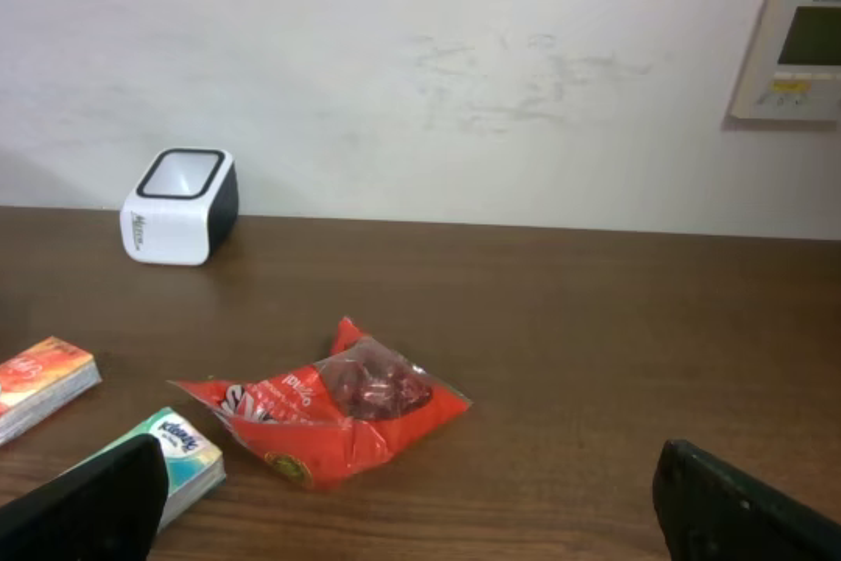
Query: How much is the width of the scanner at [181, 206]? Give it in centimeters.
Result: Maybe 13 centimeters.
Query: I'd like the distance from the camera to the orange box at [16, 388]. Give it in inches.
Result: The orange box at [16, 388] sits about 12 inches away.
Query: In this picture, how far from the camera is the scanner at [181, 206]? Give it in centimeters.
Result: I'd say 50 centimeters.
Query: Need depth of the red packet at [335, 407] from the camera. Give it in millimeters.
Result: It's 306 millimeters away.
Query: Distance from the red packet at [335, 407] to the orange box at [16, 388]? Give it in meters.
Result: Best guess: 0.20 meters.
